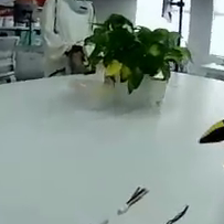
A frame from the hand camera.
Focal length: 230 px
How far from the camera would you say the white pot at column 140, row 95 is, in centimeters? The depth is 80.3 cm.
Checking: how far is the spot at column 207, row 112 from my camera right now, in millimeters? It's about 856 mm away.
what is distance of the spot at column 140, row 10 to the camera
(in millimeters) Roughly 5930 mm.
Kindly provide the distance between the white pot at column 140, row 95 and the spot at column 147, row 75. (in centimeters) About 7.3 cm apart.
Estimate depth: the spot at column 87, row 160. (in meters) The camera is 0.459 m from the spot at column 87, row 160.
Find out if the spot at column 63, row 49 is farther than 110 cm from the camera yes
